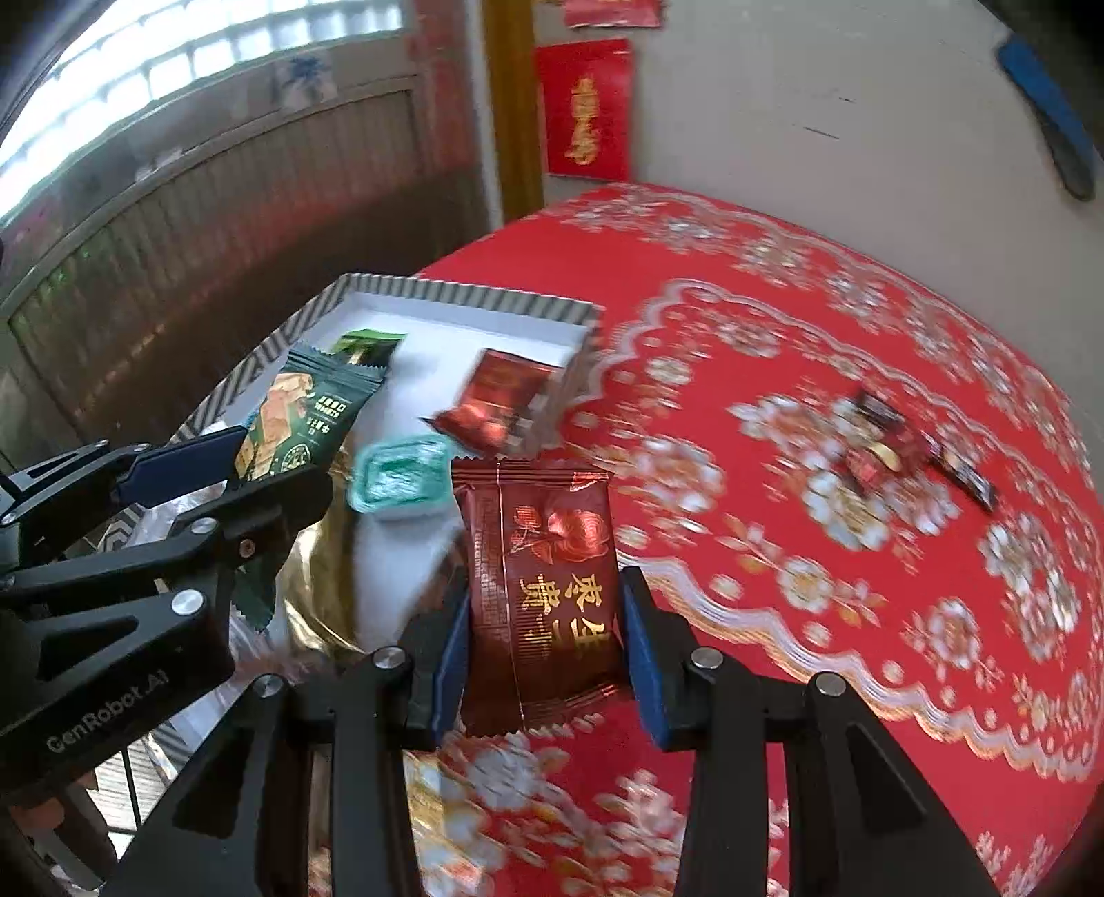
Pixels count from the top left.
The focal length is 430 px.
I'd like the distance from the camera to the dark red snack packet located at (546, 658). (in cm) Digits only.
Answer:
9.4
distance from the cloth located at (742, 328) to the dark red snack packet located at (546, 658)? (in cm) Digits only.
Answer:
28.8
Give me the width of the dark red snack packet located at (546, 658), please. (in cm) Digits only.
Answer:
3.8
